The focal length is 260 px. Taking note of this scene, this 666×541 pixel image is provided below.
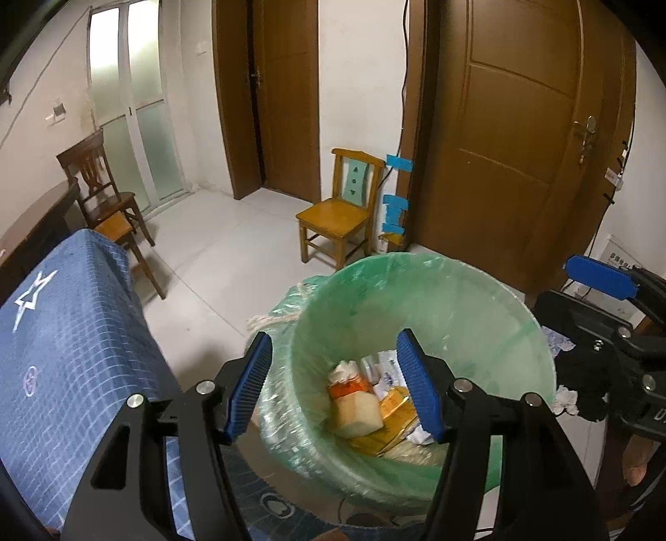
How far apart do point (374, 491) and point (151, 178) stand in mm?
2836

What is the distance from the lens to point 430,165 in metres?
1.184

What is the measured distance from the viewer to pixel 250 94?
1545 mm

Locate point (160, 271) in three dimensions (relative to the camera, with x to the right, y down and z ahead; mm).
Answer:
(-1190, -25, 1452)

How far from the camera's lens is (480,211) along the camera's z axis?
1.151m

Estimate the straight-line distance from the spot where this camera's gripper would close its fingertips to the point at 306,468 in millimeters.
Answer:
95

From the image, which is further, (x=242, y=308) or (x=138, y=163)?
(x=138, y=163)

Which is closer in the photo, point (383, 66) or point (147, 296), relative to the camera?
point (383, 66)

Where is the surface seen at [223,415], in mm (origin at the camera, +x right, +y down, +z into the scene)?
(-34, 43, 65)

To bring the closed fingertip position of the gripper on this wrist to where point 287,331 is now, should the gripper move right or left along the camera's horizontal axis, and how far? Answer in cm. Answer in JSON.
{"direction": "left", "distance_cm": 3.8}

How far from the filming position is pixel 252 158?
193.7 cm

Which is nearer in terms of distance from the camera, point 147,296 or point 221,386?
point 221,386

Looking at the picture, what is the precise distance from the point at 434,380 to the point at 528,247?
4.592ft

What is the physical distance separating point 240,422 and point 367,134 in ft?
4.608

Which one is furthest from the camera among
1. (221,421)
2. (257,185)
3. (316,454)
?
(257,185)

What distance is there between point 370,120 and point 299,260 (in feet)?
2.973

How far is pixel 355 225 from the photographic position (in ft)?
4.183

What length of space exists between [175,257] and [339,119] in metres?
1.417

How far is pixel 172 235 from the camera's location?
1.765 m

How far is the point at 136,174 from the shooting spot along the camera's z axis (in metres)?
1.782

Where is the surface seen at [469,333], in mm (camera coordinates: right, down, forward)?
(152, 66, 257)

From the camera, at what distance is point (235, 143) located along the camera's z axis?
5.630ft

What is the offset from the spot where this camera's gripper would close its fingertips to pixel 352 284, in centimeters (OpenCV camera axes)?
(1.7, -2.7, 11.8)

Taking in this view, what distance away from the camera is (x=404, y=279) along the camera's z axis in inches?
10.48

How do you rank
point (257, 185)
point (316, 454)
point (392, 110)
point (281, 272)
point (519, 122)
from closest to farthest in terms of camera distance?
point (316, 454) < point (519, 122) < point (392, 110) < point (281, 272) < point (257, 185)

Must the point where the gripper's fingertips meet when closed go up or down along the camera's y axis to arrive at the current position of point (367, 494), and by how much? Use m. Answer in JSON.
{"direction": "down", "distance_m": 0.101}

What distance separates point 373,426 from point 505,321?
171mm
